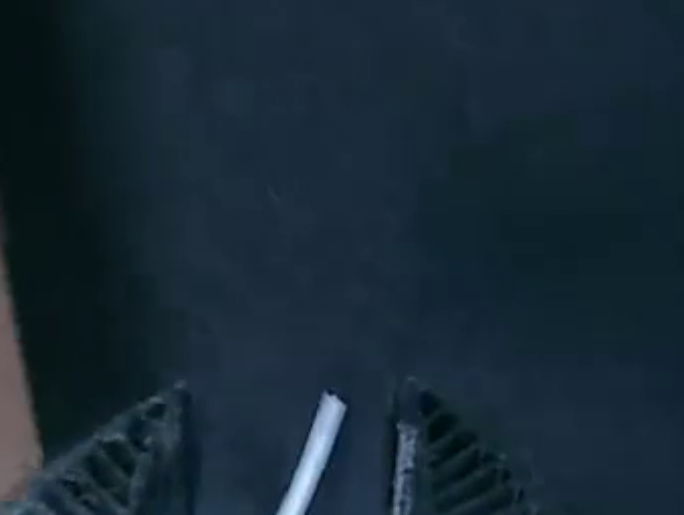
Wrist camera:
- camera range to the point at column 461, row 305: 0.21 metres
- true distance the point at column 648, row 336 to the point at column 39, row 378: 0.14 metres
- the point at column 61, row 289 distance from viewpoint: 0.20 metres
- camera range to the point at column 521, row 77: 0.21 metres
